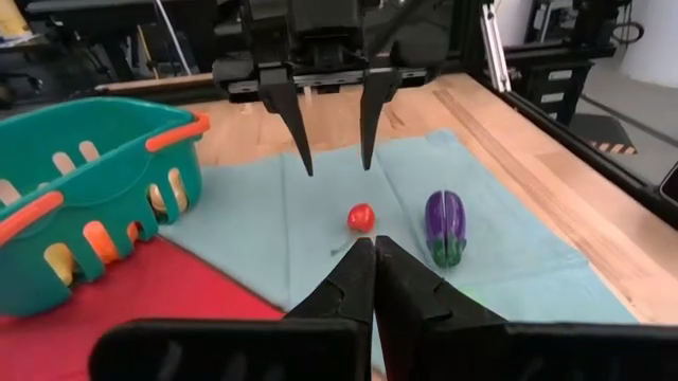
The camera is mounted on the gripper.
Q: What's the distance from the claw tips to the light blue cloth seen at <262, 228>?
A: 8.9 in.
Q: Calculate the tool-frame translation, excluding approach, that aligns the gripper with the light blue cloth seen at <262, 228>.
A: 3.4 in to the left, 3.3 in down.
